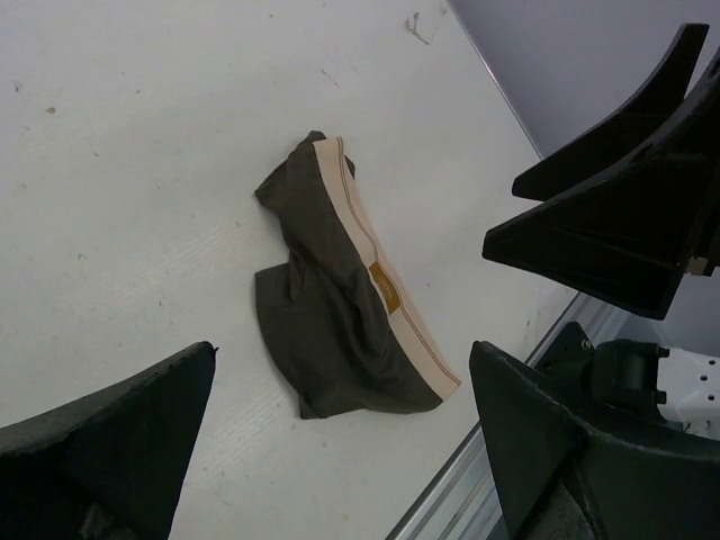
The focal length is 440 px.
Prompt: Which one is farther, camera-wise: the point at (666, 151) or the point at (324, 145)?
Response: point at (324, 145)

Prompt: the depth at the point at (134, 464)? Use m. Number only.
Response: 0.094

Prompt: Of the point at (155, 19) and the point at (493, 77), which sits deeper in the scene?
Response: point at (493, 77)

Prompt: Estimate the real-world distance between the point at (155, 19) and the point at (493, 77). Use m. Number only.
Response: 0.457

Prompt: In this picture, how far from the camera is the point at (182, 363)? Use m. Number only.
Response: 0.120

